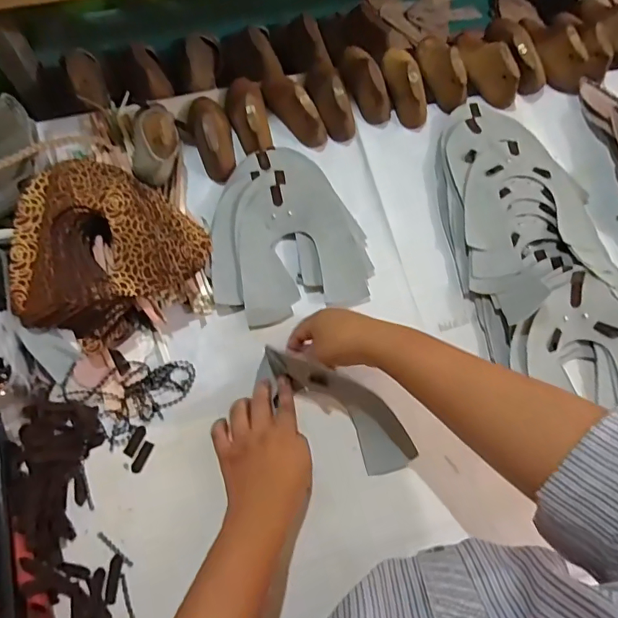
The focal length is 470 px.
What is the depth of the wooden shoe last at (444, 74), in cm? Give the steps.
Edges: (428, 37), (456, 107)
True size ~ 10.6 cm
Size in the image = sqrt((456 - 428)**2 + (107 - 37)**2) = 75 px
Depth = focal length * true size / size in the image = 470 * 10.6 / 75 = 66.4 cm
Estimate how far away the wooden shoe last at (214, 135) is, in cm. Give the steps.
Edges: (195, 99), (229, 177)
True size ~ 11.1 cm
Size in the image = sqrt((229 - 195)**2 + (177 - 99)**2) = 85 px
Depth = focal length * true size / size in the image = 470 * 11.1 / 85 = 61.4 cm
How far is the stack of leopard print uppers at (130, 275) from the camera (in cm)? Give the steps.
Edges: (9, 253), (211, 253)
True size ~ 22.1 cm
Size in the image = 211 - 9 = 202 px
Depth = focal length * true size / size in the image = 470 * 22.1 / 202 = 51.4 cm
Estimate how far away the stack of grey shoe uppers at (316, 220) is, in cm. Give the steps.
Edges: (280, 147), (278, 322)
True size ~ 21.1 cm
Size in the image = sqrt((280 - 278)**2 + (322 - 147)**2) = 175 px
Depth = focal length * true size / size in the image = 470 * 21.1 / 175 = 56.7 cm
